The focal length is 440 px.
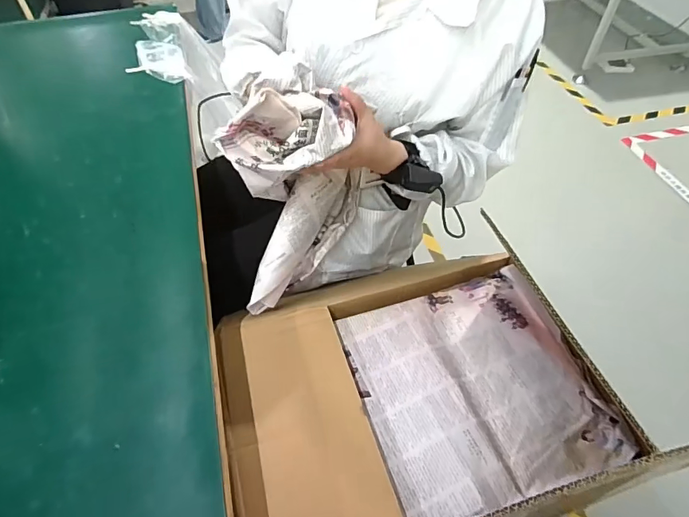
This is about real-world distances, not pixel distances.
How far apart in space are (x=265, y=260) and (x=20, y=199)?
14.64 inches

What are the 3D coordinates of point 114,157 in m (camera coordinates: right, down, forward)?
(-0.364, -0.160, 0.705)

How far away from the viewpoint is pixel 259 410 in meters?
0.573

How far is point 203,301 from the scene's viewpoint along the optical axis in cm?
54.3

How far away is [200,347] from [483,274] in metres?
0.465

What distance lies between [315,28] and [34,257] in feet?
1.636

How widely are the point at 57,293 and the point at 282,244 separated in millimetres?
292

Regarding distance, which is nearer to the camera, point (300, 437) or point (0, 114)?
point (300, 437)

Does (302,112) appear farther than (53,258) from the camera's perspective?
No

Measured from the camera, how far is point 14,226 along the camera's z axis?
24.46 inches

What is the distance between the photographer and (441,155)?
680 mm

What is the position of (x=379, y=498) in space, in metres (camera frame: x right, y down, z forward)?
(0.040, 0.274, 0.509)

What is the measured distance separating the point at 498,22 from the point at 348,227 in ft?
1.220

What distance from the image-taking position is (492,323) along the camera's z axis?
2.259 feet

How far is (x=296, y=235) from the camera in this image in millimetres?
661

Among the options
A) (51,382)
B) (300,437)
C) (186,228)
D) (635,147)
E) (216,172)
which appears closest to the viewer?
(51,382)

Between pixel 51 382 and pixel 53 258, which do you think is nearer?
pixel 51 382

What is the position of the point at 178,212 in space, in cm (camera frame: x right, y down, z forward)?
(-23.5, -6.4, 62.9)

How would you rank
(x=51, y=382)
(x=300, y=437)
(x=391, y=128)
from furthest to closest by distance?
(x=391, y=128) → (x=300, y=437) → (x=51, y=382)

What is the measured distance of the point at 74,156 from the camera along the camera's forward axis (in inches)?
28.14

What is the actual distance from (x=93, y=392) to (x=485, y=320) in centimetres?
53.6

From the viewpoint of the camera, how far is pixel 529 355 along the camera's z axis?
0.647m

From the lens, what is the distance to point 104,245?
59.5cm
